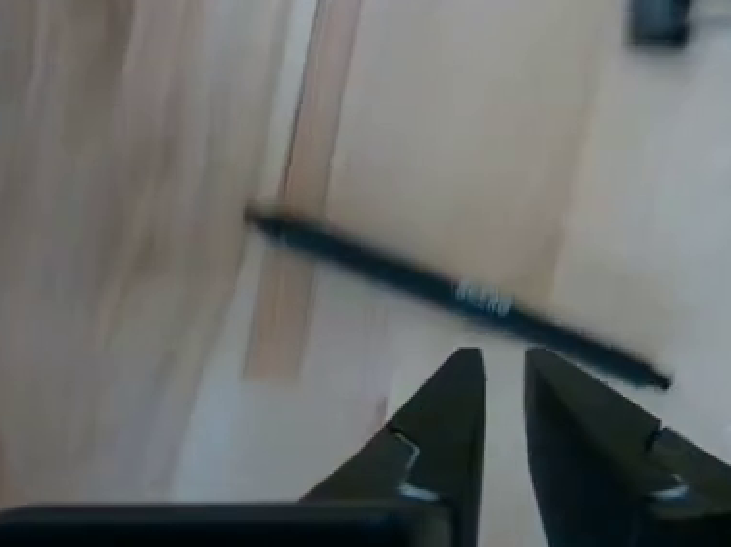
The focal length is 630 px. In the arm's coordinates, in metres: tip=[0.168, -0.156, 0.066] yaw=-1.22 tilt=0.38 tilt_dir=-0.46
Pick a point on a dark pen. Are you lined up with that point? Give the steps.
Dark pen: pixel (454, 295)
Spot straight below the gripper: (411, 307)
Offset right in the picture ≈ 0.013 m
Offset up in the picture ≈ 0.004 m
Picture right, in the arm's axes = (cos(yaw), sin(yaw)) = (cos(-1.22), sin(-1.22)) = (0.344, -0.939)
Picture up, in the arm's axes = (-sin(yaw), cos(yaw)) = (0.939, 0.344)
Move = offset right × picture right + offset up × picture up = 0.013 × (0.344, -0.939) + 0.004 × (0.939, 0.344) = (0.008, -0.011) m
Goal = tip + move = (0.168, -0.156) + (0.008, -0.011) = (0.176, -0.167) m
Distance to move = √(0.008² + (-0.011)²) = 0.014 m
Lined up (within 0.02 m)? 0.014 < 0.02, so yes
